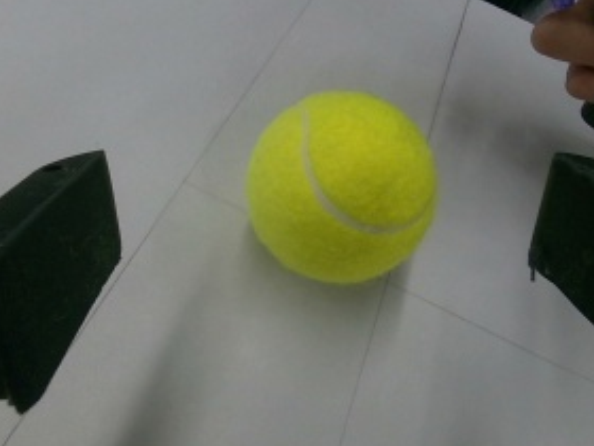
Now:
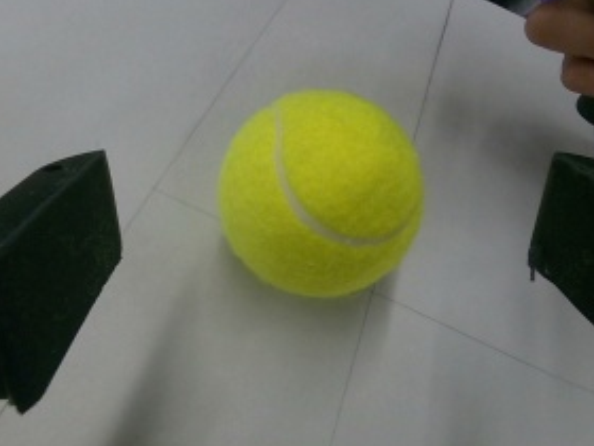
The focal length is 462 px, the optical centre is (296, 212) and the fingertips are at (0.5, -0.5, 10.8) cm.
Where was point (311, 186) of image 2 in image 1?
[335, 178]
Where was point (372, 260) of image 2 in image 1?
[388, 247]
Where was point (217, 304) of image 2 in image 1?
[241, 290]
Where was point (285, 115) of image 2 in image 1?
[311, 113]
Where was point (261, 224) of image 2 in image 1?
[288, 212]
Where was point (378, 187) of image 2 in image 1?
[396, 180]
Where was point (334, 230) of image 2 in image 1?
[355, 218]
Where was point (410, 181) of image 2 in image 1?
[425, 176]
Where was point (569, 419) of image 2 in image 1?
[572, 408]
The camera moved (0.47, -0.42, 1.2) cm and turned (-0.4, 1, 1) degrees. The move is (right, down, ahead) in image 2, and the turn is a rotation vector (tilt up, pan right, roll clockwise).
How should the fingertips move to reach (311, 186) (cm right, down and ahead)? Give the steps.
Same point in image 1: (335, 178)
Lens distortion: small
Corrected for the turn = (335, 178) rotated by (0.4, -1, -1) degrees = (326, 174)
Shift in x = 326 - 311 = 15 px
Pixels from centre = 326 - 296 = 30 px
Depth = (focal length * move right - pixels from centre * move ahead) / shift = (462 * 0.47 - 30 * 1.2) / 15 = (217.14 - 36) / 15 = 181.14 / 15 = 12.1 cm
Right of the camera = (x - centre x) * depth / focal length = (311 - 296) * 12.1 / 462 = 0.4 cm
Down from the camera = (y - centre y) * depth / focal length = (186 - 212) * 12.1 / 462 = -0.7 cm
Offset = (right, down, depth) - fingertips = (0.4, -0.7, 12.1) - (0.5, -0.5, 10.8) = (-0.1, -0.2, 1.3) cm
Would closing now pinch that exact spot? maybe
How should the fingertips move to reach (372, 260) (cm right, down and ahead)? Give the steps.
Same point in image 1: (388, 247)
Lens distortion: small
Corrected for the turn = (388, 247) rotated by (0.4, -1, -1) degrees = (380, 242)
Shift in y = 242 - 260 = -18 px
Pixels from centre = 242 - 212 = 30 px
Depth = (focal length * move down - pixels from centre * move ahead) / shift = (462 * (-0.42) - 30 * 1.2) / (-18) = (-194.04 - 36) / (-18) = -230.04 / (-18) = 12.8 cm
Right of the camera = (x - centre x) * depth / focal length = (372 - 296) * 12.8 / 462 = 2.1 cm
Down from the camera = (y - centre y) * depth / focal length = (260 - 212) * 12.8 / 462 = 1.3 cm
Offset = (right, down, depth) - fingertips = (2.1, 1.3, 12.8) - (0.5, -0.5, 10.8) = (1.6, 1.8, 2.0) cm
Would closing now pinch that exact spot? no
